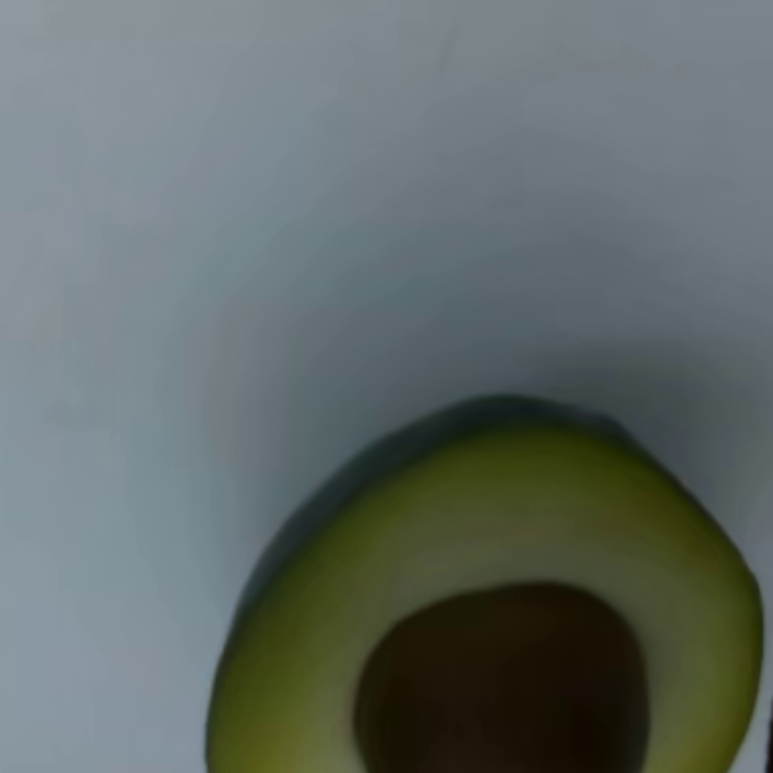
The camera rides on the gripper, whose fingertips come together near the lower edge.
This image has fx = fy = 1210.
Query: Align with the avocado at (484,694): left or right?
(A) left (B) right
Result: B
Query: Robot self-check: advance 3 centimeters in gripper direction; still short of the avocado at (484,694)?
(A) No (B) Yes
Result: A
